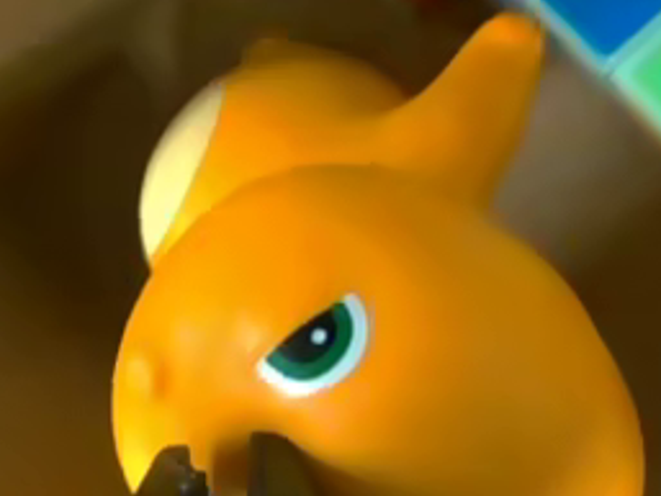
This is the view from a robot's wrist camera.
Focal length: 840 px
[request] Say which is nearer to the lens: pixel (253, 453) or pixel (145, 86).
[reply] Pixel (253, 453), by the look of it.
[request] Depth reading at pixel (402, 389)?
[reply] Close to 9.4 cm.
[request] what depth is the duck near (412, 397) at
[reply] I'd say 9.4 cm.
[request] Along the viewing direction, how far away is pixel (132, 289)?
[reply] The depth is 22.7 cm.
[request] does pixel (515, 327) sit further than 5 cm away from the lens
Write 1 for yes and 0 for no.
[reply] 1
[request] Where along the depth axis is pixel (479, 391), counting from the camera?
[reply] I'd estimate 9.6 cm.
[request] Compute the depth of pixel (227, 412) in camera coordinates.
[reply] Close to 9.5 cm.
